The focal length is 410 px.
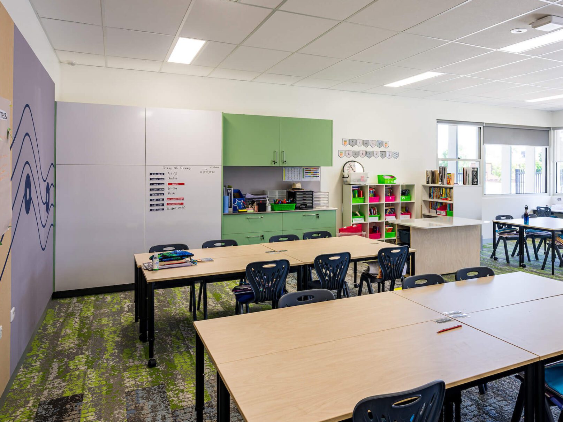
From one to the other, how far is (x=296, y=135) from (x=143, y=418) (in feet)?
16.1

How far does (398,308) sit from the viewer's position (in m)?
2.58

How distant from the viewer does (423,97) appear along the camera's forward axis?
8.12 meters

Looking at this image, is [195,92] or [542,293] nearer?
[542,293]

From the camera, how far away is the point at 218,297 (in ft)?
17.5

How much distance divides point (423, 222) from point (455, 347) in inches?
179

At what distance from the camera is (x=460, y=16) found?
12.8ft

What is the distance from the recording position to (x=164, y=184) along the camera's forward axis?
5832 mm

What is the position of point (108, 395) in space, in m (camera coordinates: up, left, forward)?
(-1.31, 1.22, 3.00)

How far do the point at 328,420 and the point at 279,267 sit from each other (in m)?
2.29

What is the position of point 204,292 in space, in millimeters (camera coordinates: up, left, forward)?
(-884, 834, 4558)

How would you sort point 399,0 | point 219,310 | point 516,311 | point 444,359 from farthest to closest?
1. point 219,310
2. point 399,0
3. point 516,311
4. point 444,359

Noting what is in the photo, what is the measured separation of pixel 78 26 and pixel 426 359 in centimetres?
458

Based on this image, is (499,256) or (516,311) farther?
(499,256)

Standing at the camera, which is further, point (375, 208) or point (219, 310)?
point (375, 208)

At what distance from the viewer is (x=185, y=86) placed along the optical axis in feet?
21.1

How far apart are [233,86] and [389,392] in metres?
5.97

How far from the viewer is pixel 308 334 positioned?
2.18 m

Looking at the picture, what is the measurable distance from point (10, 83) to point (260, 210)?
3.93 meters

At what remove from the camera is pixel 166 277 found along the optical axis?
342cm

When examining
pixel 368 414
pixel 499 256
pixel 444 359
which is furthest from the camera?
pixel 499 256

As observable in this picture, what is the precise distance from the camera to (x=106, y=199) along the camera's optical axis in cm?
557

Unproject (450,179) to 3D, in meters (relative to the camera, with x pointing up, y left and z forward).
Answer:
(0.61, -3.31, 7.93)
